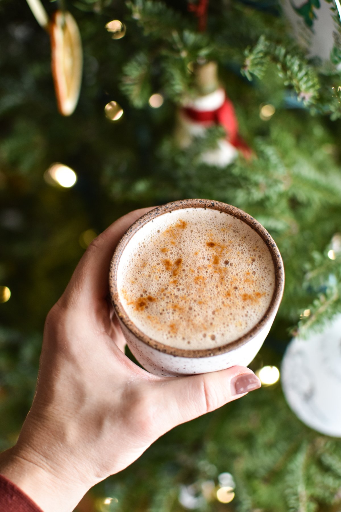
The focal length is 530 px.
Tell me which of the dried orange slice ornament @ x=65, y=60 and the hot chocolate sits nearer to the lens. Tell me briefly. the hot chocolate
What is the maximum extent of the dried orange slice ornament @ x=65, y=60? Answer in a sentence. That's around 66 millimetres.
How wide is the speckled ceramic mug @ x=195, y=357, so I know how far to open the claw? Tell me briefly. About 90 millimetres across.
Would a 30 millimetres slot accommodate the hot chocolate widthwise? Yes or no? No.
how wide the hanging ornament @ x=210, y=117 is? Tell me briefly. Something like 48 millimetres.
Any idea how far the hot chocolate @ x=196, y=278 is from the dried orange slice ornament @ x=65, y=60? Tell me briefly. About 165 millimetres apart.
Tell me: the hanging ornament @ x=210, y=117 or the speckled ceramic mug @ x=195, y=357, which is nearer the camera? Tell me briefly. the speckled ceramic mug
